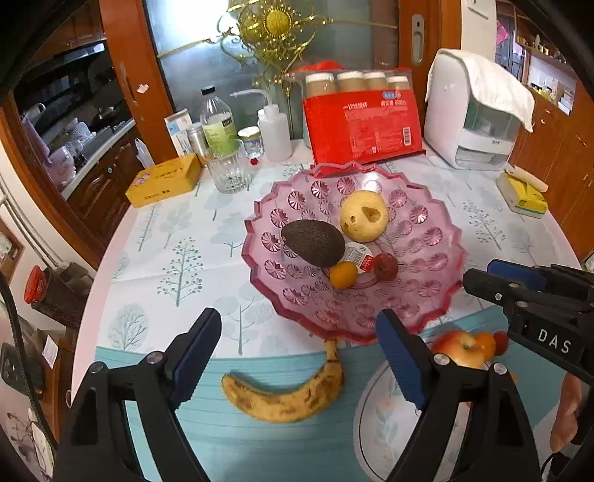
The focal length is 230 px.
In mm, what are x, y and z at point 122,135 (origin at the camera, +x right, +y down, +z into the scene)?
(-1218, -820, 1102)

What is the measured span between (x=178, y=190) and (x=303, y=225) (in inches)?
13.19

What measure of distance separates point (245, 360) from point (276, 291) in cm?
9.8

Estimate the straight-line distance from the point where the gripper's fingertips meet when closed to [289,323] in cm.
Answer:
14.6

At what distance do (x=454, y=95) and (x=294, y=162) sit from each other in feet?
1.321

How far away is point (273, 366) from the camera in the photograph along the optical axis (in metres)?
0.237

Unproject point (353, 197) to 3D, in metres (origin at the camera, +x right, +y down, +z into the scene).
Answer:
(0.077, -0.073, 0.294)

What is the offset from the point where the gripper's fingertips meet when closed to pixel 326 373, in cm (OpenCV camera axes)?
(3.1, 8.9, 7.5)

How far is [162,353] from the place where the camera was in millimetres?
72

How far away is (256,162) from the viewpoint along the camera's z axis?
487mm

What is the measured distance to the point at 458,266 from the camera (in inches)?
8.28

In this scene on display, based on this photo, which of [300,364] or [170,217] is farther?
[170,217]

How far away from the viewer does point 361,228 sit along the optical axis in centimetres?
28.5

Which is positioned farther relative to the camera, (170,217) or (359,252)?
(170,217)

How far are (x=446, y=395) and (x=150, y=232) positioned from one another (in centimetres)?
49.4

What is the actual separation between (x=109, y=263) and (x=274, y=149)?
437 mm

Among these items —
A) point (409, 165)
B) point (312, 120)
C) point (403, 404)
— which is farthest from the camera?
point (409, 165)

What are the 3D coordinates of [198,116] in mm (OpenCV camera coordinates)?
(-256, -353, 483)

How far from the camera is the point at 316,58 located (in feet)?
1.318

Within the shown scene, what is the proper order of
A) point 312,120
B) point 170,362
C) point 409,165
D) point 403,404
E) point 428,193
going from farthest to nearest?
1. point 409,165
2. point 312,120
3. point 428,193
4. point 403,404
5. point 170,362

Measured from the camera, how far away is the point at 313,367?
23.1cm

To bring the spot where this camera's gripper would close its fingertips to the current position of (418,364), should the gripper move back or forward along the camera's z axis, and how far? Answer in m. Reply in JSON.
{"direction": "back", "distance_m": 0.062}

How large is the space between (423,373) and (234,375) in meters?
0.227

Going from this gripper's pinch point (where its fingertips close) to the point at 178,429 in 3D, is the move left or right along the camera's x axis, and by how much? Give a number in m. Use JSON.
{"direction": "left", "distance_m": 0.033}

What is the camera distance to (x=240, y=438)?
184 mm

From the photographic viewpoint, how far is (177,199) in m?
0.448

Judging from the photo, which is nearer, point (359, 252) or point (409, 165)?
point (359, 252)
